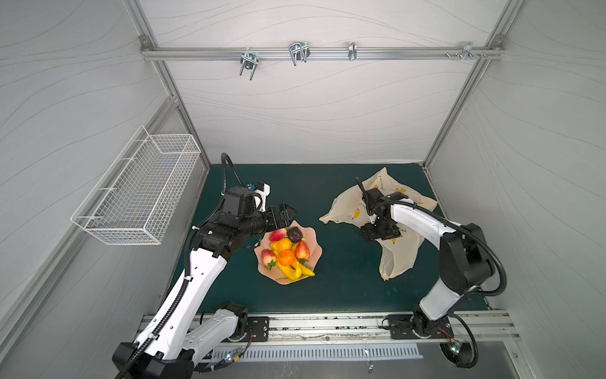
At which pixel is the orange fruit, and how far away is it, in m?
(286, 257), 0.830 m
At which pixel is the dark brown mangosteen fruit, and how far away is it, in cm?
(295, 234), 89.6 cm
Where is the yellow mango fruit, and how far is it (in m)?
(284, 244), 0.879 m
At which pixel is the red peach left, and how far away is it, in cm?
(269, 258), 83.9 cm
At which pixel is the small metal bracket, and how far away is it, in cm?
(352, 52), 80.1 cm
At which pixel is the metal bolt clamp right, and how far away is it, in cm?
(466, 52), 79.1 cm
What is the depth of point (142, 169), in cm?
74.3
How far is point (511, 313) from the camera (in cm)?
78.2
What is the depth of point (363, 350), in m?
0.719
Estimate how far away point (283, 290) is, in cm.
80.4
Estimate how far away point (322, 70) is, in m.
0.896
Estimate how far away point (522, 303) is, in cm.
73.1
